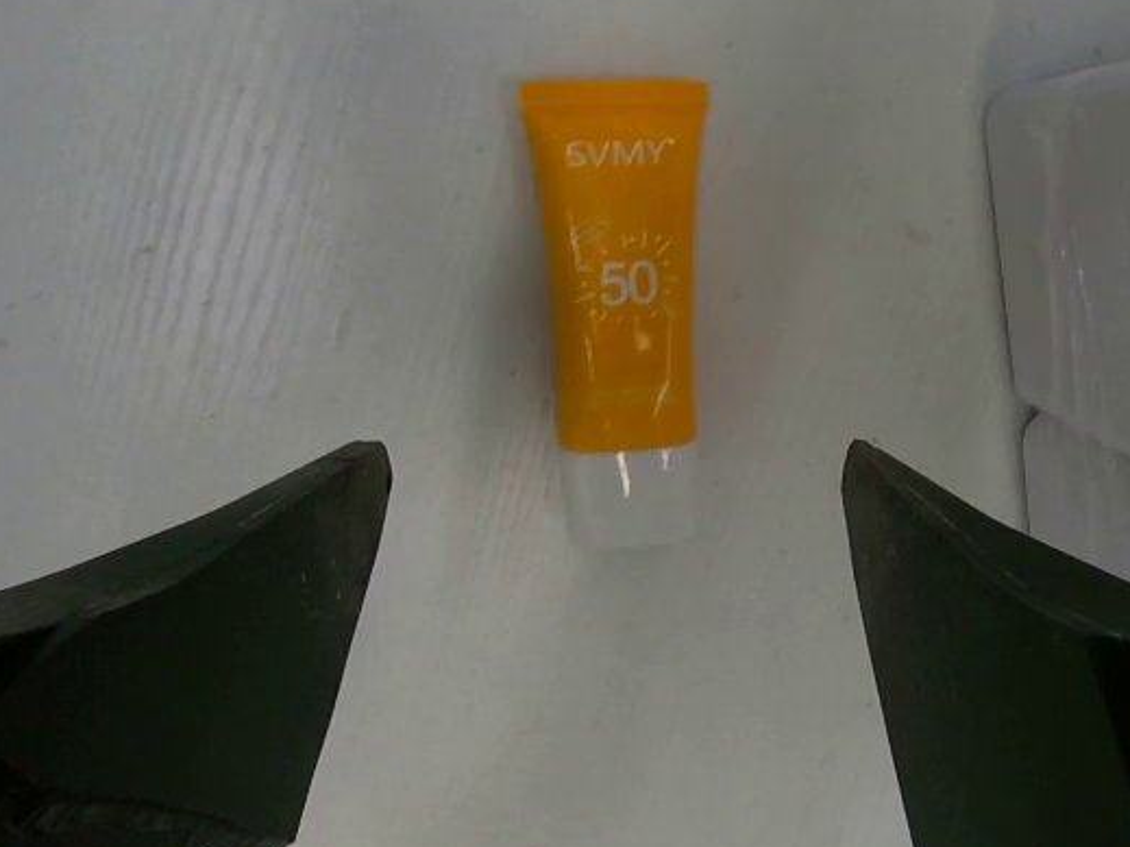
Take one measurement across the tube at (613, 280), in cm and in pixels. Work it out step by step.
True size ≈ 11.5 cm
Endpoints: (613, 81), (613, 545)
Apparent size = 545 − 81 = 464 px
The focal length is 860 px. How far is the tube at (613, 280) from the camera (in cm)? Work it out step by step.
Depth = focal length × true size / apparent size = 860 × 11.5 / 464 = 21.3 cm
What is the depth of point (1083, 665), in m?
0.07
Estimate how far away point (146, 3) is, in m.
0.19
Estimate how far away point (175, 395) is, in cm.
21.1
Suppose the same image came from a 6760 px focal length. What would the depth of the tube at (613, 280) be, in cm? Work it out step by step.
Depth = focal length × true size / apparent size = 6760 × 11.5 / 464 = 167.5 cm
